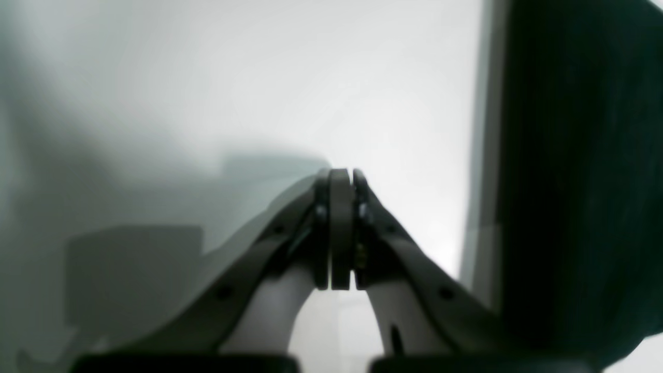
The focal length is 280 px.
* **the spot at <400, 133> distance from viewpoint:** 13.4 cm
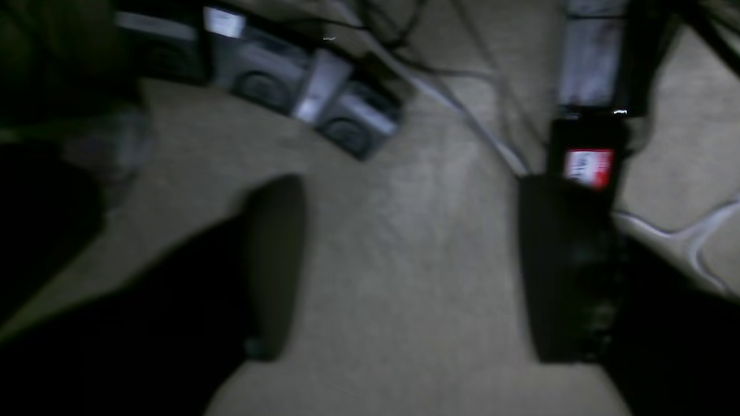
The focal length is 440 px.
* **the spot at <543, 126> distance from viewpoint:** 61.5 cm
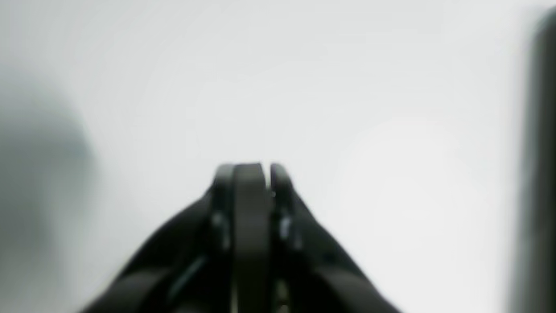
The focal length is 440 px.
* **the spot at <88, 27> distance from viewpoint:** 23.3 cm
